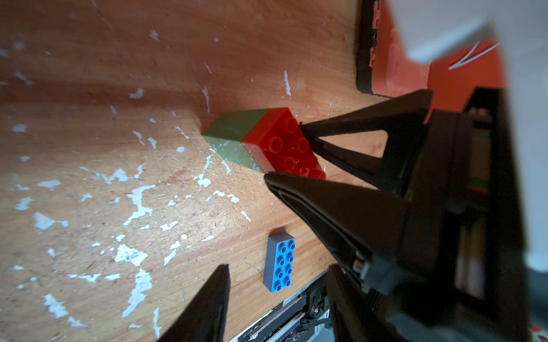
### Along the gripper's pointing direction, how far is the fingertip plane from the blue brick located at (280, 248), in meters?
0.106 m

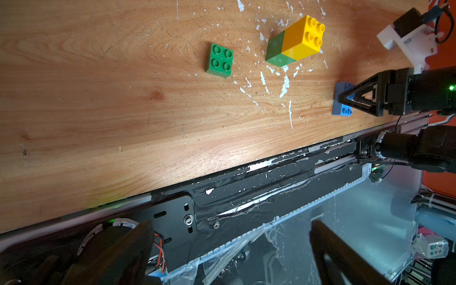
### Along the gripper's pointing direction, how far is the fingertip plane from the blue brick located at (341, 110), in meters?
0.253 m

